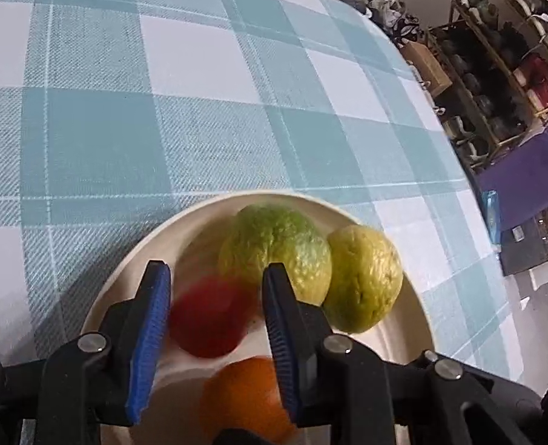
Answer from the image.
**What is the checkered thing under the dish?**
It is a tablecloth.

**Which lies at the greater depth: the spot @ (210, 318) or the point at (212, 266)?**
The point at (212, 266)

**What's the as-the-crow-flies distance from the point at (382, 7) to the spot @ (210, 318) (mm)?**
2014 mm

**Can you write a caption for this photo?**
A robotic gripper reaches over a plate of colorful, fruit-like items on a checkered table.

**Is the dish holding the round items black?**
No, the dish is white or cream-colored.

